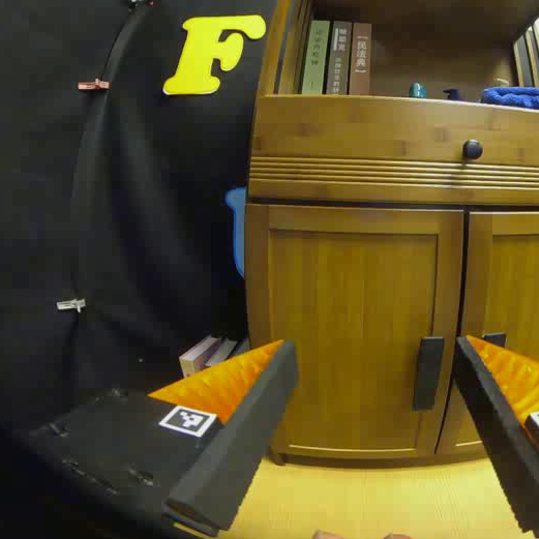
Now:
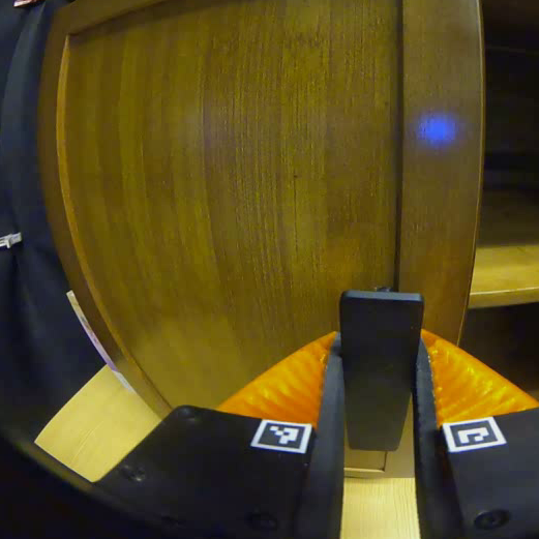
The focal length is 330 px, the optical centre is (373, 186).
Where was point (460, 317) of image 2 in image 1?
[455, 345]
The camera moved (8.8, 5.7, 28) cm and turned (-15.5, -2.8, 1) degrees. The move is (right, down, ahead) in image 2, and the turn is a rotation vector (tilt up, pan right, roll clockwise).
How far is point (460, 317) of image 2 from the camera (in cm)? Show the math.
Match in image 1: (455, 345)
Lens distortion: too large to triangulate
Estimated depth ≈ 13.5 cm
